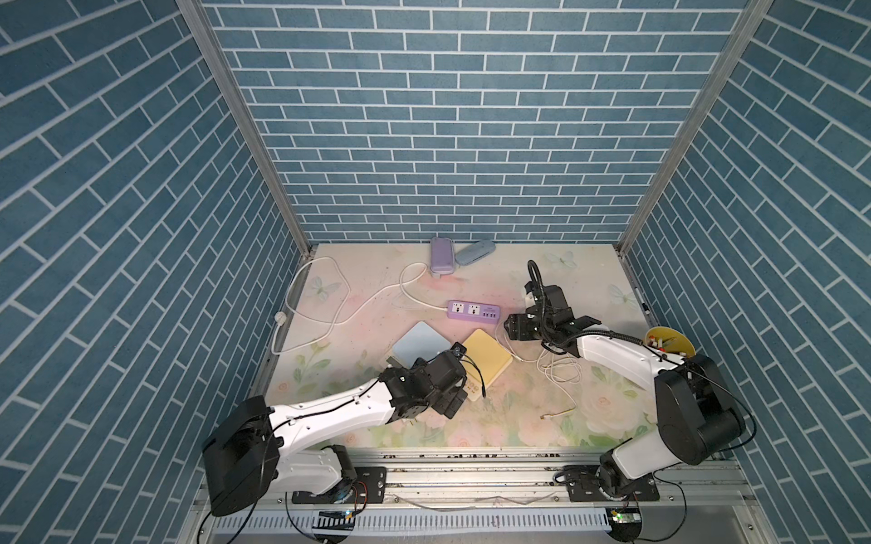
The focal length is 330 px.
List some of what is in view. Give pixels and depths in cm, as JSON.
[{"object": "beige short cable", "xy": [571, 410], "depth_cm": 86.0}]
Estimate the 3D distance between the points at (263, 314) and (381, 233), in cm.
46.7
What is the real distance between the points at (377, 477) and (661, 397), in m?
0.613
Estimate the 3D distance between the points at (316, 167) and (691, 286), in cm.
114.0
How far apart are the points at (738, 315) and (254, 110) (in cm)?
131.0
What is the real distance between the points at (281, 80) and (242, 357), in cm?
72.7
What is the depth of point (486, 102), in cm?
87.2
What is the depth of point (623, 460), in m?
0.633
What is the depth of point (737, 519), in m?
0.721
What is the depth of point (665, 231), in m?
1.049
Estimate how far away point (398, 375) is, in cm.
59.0
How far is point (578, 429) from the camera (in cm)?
83.6
